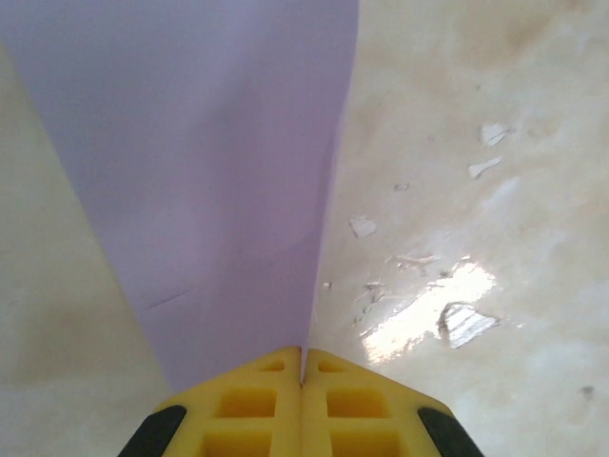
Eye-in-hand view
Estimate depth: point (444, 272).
110mm

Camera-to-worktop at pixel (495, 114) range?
110mm

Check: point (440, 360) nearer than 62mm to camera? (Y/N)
N

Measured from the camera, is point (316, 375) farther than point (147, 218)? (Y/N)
N

